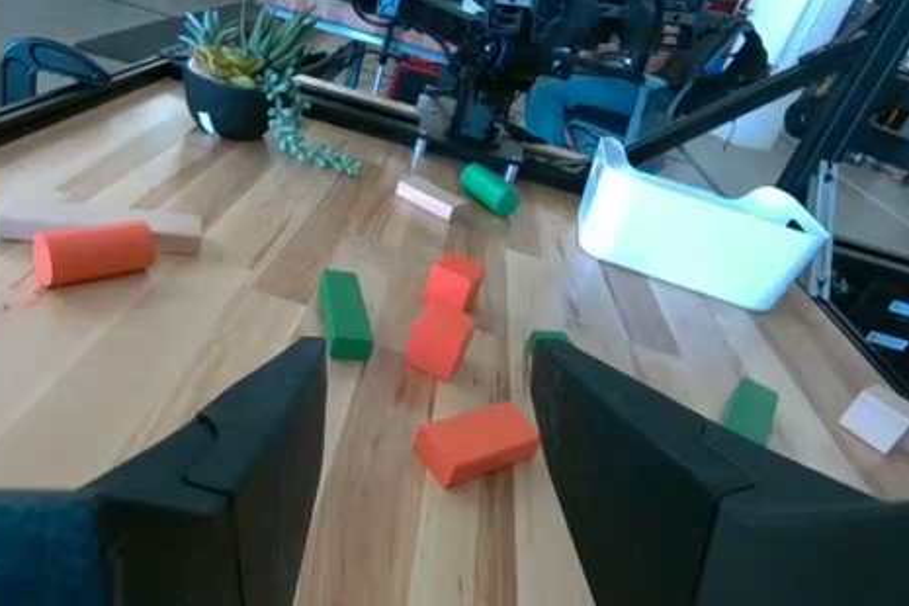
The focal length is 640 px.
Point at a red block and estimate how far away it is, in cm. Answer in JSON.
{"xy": [472, 442], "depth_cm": 31.0}
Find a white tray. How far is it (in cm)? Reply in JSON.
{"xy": [712, 243], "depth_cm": 54.6}
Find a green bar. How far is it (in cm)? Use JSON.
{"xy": [346, 323], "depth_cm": 37.5}
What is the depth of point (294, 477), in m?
0.078
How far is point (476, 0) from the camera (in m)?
0.607
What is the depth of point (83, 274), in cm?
36.2
